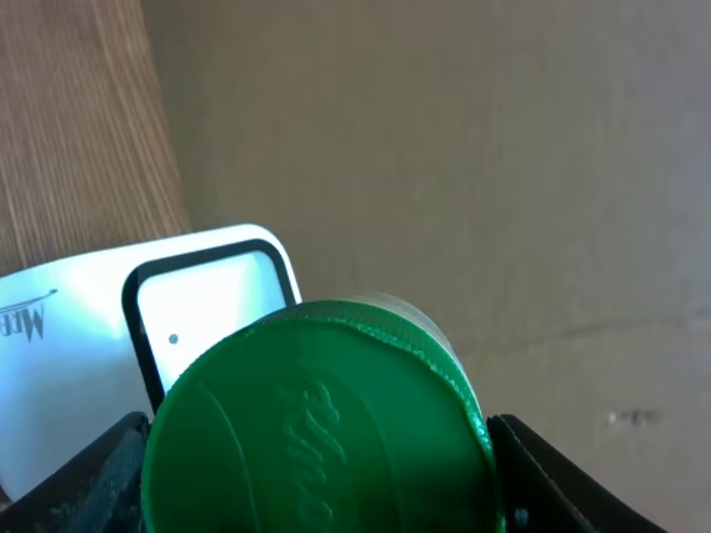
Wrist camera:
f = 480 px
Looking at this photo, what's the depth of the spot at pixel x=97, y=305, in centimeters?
16.5 cm
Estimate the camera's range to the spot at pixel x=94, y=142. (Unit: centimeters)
25.5 cm
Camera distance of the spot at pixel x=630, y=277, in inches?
9.4 in
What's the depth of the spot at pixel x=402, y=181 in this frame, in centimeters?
28.2 cm
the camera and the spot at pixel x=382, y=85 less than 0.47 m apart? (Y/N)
Y
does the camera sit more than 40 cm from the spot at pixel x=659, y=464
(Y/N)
N
